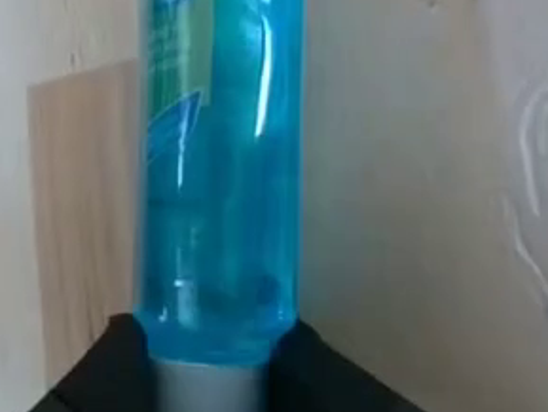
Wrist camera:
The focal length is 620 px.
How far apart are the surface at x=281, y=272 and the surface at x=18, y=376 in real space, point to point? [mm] 70
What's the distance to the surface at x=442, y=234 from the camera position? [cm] 11
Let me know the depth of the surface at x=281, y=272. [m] 0.10
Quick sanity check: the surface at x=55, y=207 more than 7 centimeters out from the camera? yes
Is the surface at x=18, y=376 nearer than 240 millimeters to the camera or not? yes
